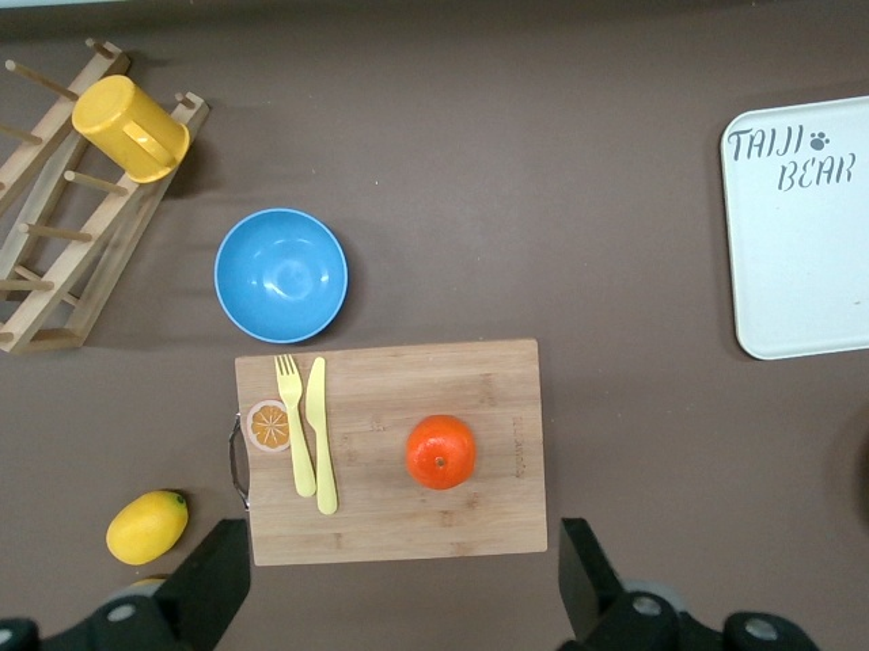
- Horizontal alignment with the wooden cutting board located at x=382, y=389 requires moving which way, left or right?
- left
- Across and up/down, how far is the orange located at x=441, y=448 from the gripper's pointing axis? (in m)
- right by 0.013 m / down by 0.083 m
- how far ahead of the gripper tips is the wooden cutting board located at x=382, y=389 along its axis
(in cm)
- 40.5 cm
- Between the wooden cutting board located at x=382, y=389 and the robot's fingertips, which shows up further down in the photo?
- the robot's fingertips
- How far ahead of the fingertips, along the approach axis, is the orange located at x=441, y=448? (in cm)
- 34.7 cm
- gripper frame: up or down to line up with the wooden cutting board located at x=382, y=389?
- down
